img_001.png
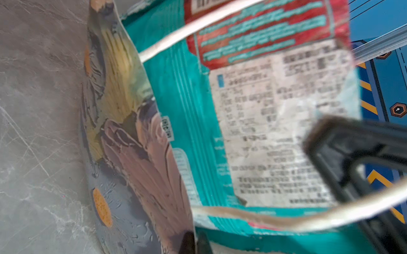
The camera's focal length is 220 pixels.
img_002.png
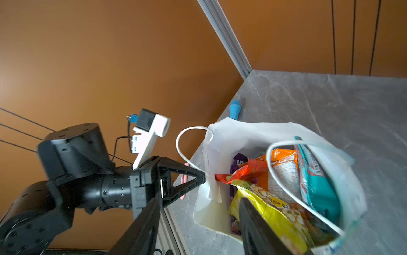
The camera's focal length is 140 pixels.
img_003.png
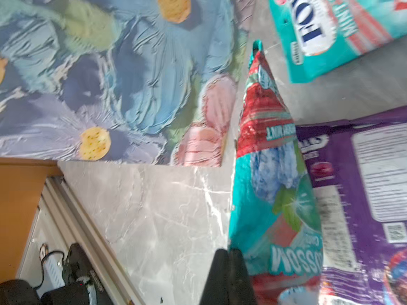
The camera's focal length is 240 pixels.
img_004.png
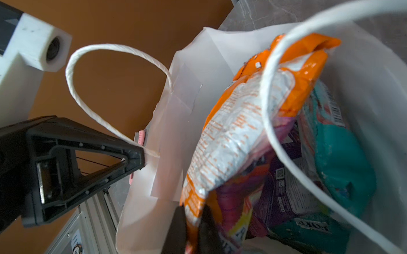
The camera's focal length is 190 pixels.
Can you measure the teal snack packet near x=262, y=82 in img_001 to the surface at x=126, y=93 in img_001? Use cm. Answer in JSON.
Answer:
{"estimate_cm": 5.3}
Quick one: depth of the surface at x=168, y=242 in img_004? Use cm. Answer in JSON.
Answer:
{"estimate_cm": 7.5}
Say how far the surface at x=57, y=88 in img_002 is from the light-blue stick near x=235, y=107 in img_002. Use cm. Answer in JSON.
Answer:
{"estimate_cm": 58.7}
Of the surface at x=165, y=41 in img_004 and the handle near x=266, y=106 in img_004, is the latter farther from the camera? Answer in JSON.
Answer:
{"estimate": false}
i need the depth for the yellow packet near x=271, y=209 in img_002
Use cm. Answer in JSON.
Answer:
{"estimate_cm": 19.9}
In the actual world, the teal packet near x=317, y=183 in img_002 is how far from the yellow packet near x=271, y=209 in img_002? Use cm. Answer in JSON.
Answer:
{"estimate_cm": 8.2}
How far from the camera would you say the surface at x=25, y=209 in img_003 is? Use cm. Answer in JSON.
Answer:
{"estimate_cm": 64.6}
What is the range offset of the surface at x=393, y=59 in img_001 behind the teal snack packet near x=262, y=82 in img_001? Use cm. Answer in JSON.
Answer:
{"estimate_cm": 67.6}
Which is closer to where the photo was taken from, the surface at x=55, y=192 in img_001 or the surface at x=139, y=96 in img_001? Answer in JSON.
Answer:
{"estimate": "surface at x=139, y=96 in img_001"}
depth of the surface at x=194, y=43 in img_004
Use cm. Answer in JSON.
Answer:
{"estimate_cm": 19.3}
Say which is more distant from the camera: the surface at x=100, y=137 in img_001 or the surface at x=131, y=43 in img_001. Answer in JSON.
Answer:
{"estimate": "surface at x=100, y=137 in img_001"}
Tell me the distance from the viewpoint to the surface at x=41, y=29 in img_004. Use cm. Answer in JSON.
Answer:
{"estimate_cm": 12.0}
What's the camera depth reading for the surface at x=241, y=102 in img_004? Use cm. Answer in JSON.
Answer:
{"estimate_cm": 8.9}
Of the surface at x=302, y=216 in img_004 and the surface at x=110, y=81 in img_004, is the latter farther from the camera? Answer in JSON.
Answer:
{"estimate": true}
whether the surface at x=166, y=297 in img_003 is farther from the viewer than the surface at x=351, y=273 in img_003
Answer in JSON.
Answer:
{"estimate": true}
